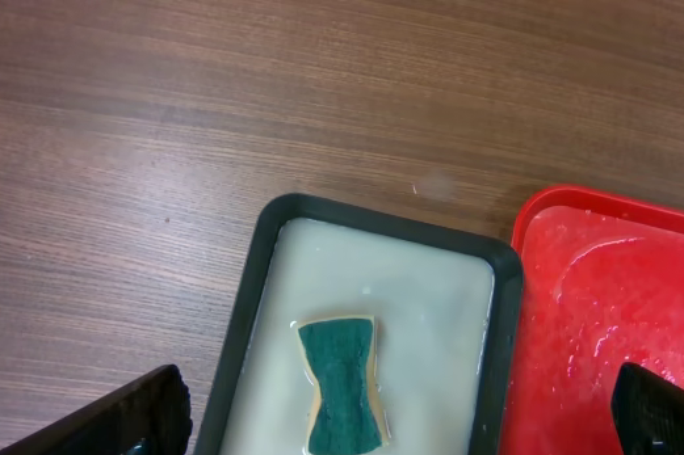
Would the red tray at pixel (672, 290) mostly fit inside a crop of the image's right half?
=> Yes.
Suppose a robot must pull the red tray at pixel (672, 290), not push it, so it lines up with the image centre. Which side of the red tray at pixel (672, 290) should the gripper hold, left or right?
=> Left.
